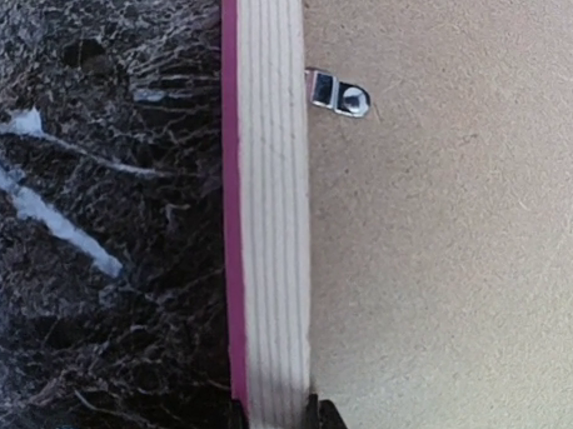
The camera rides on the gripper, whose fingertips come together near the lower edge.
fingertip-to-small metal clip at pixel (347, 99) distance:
7.9 centimeters
